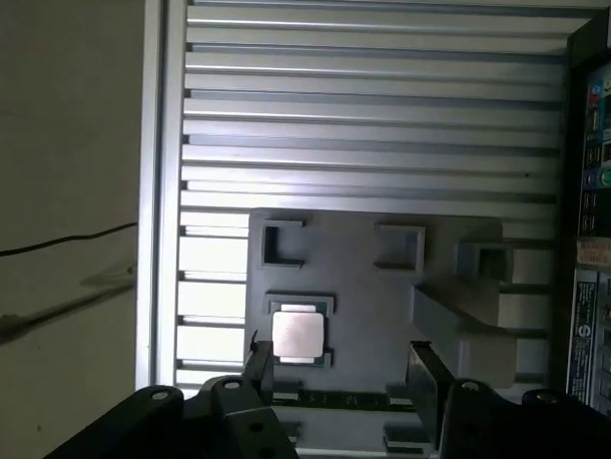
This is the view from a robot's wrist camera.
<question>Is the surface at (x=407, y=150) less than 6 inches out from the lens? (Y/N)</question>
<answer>N</answer>
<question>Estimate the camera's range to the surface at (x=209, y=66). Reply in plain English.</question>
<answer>From the viewpoint of this photo, the surface at (x=209, y=66) is 13.6 inches away.</answer>
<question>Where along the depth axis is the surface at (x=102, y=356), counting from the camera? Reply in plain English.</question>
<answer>Along the camera's viewing axis, the surface at (x=102, y=356) is 47.2 inches out.</answer>
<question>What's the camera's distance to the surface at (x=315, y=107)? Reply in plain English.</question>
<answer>The surface at (x=315, y=107) sits 13.5 inches from the camera.</answer>
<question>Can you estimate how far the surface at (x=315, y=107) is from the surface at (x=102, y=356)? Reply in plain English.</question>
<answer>distance from the surface at (x=102, y=356) to the surface at (x=315, y=107) is roughly 46.0 inches</answer>
